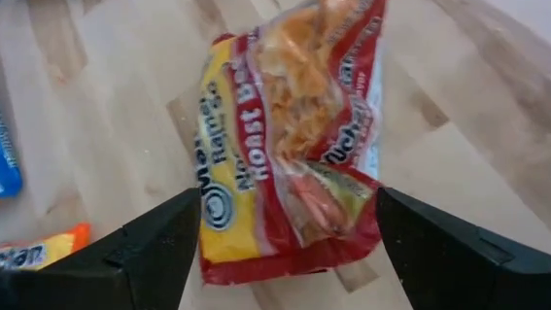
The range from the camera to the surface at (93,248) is 6.5 cm.
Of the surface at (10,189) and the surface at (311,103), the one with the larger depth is the surface at (10,189).
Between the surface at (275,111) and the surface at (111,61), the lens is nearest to the surface at (275,111).
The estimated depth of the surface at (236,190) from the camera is 15.0 cm.
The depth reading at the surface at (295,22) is 12.5 cm.
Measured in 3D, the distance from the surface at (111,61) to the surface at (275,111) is 17.5 cm.
